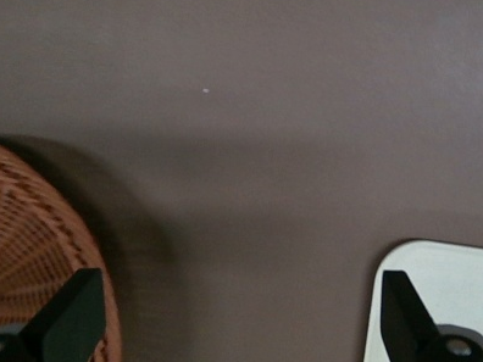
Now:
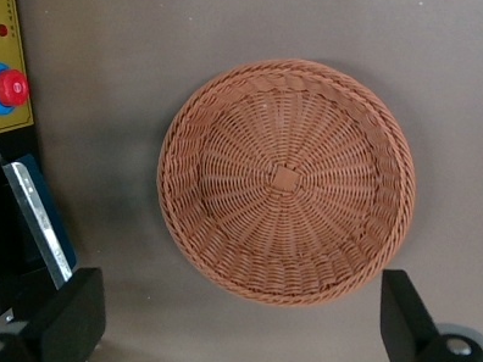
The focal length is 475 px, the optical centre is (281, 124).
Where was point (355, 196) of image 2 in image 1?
out of view
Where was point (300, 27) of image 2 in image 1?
[30, 87]
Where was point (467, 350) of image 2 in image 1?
on the gripper
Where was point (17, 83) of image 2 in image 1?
out of view
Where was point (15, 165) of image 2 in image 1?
out of view
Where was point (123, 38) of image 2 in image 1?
out of view
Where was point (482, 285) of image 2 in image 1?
out of view
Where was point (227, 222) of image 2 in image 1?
out of view
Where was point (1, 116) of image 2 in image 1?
out of view
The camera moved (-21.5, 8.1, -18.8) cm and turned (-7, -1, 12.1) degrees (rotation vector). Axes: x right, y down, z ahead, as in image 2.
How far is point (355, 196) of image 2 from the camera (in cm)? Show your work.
Match in image 1: out of view, so can't triangulate
Estimated depth: about 56.8 cm
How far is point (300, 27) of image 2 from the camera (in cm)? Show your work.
Match in image 1: (30, 87)
Lens distortion: small
Corrected for the turn = (30, 87) rotated by (7, 1, -12.1) degrees = (30, 82)
Parallax in x = 30 - 300 = -270 px
Pixels from centre = 30 - 281 = -251 px
Depth = (focal length * move right - pixels from centre * move ahead) / parallax = (475 * (-21.5) - (-251) * (-18.8)) / (-270) = (-10212.5 - 4718.8) / (-270) = -14931.3 / (-270) = 55.3 cm
